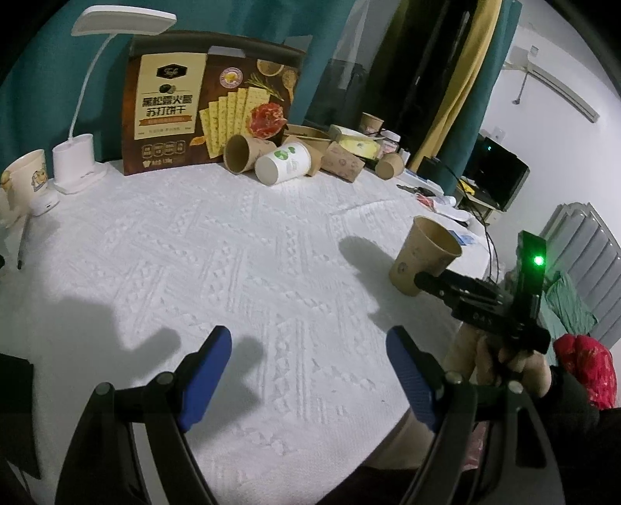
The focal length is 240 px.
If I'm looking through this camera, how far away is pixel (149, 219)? approximately 0.252 m
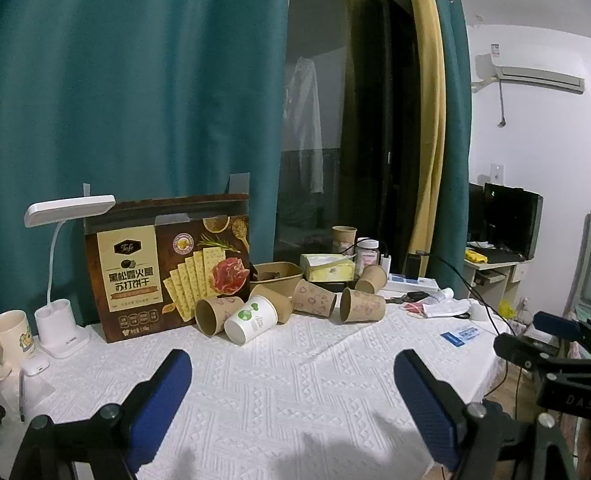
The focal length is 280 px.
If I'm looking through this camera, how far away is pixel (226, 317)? approximately 0.492 m
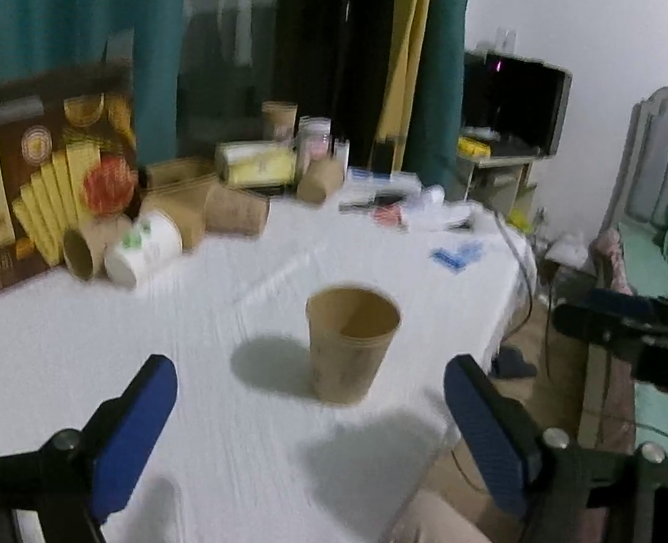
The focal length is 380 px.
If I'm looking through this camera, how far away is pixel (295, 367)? approximately 0.350 m
